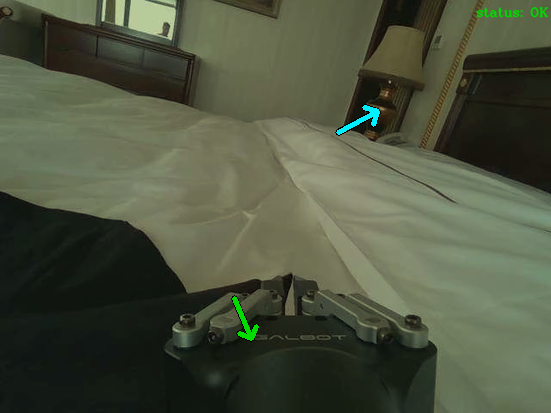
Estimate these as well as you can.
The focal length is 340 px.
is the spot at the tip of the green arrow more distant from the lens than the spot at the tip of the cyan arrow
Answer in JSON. {"result": false}
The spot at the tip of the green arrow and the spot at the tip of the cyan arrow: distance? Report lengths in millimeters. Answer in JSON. {"result_mm": 2220}
